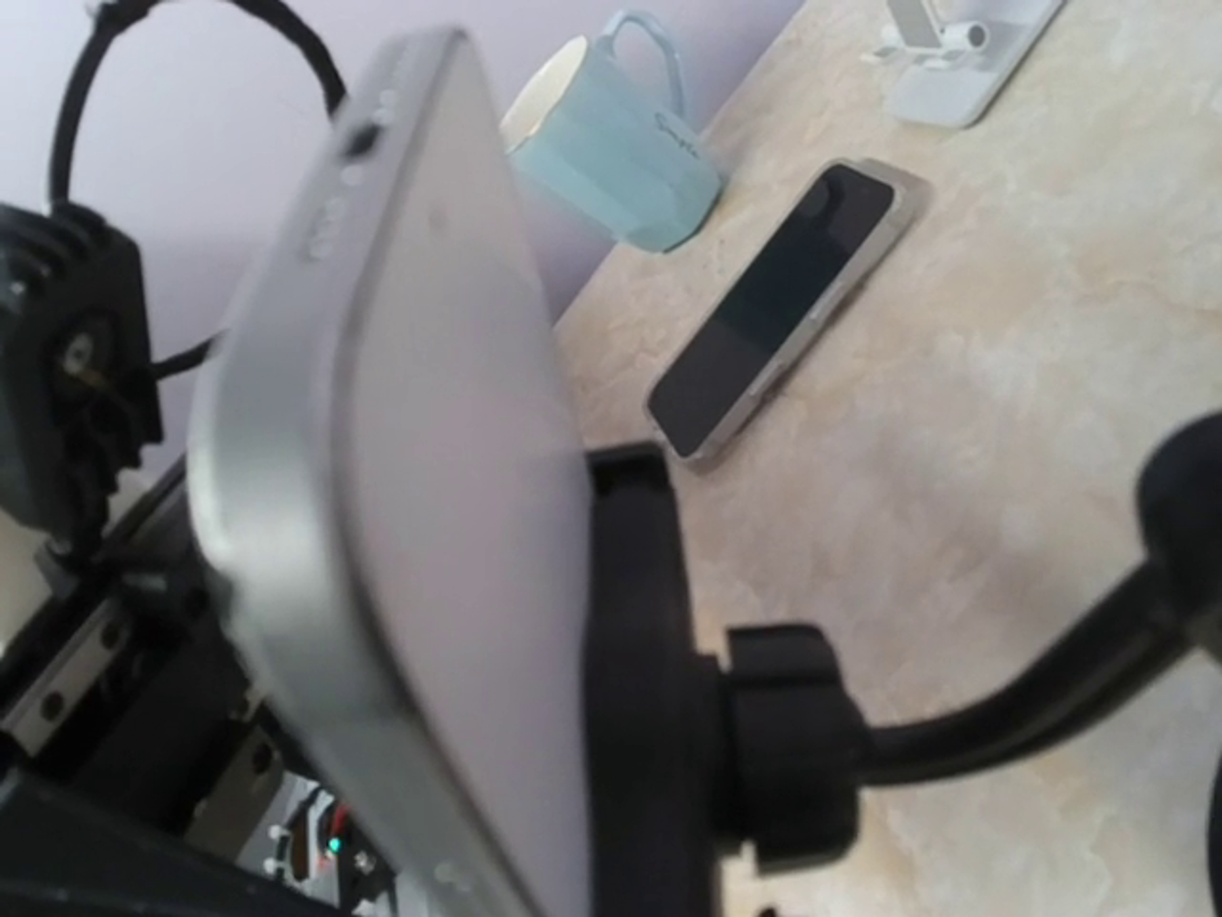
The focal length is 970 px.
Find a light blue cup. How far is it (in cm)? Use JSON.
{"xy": [617, 153], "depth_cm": 49.1}
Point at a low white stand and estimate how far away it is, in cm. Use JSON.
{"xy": [961, 62], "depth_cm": 38.4}
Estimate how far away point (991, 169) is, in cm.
35.9
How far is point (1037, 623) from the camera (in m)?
0.254
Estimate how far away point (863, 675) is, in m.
0.295
